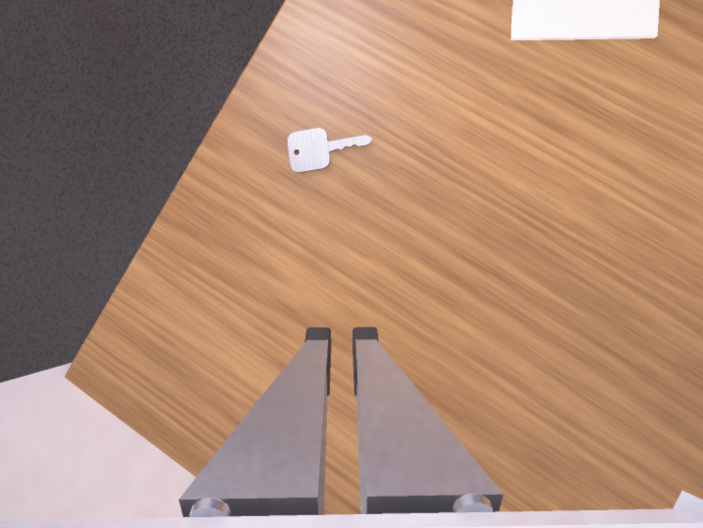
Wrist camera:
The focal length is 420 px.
What distance is the key located at (317, 148) from the camera at?
(1) 55.0 centimeters
(2) 107.4 centimeters
(3) 28.1 centimeters
(4) 14.4 centimeters
(3) 28.1 centimeters

Given point (450, 458) and point (357, 21), return the one farther from the camera.
(1) point (357, 21)
(2) point (450, 458)
(1) point (357, 21)

Give the depth of point (4, 172) relative to the camera.
(1) 127.1 centimeters
(2) 270.1 centimeters
(1) 127.1 centimeters

What is the depth separation between point (590, 46) and point (96, 234), the farther of the two?
(1) 138.8 centimeters
(2) 96.6 centimeters
(3) 67.3 centimeters
(2) 96.6 centimeters

How far is point (58, 451) from me, looking through this camera?
(1) 14.3 centimeters
(2) 76.5 centimeters
(3) 43.8 centimeters
(4) 25.1 centimeters
(4) 25.1 centimeters

What's the depth of point (220, 255) in this frame?
(1) 73.3 centimeters
(2) 46.4 centimeters
(3) 29.4 centimeters
(4) 115.8 centimeters
(3) 29.4 centimeters

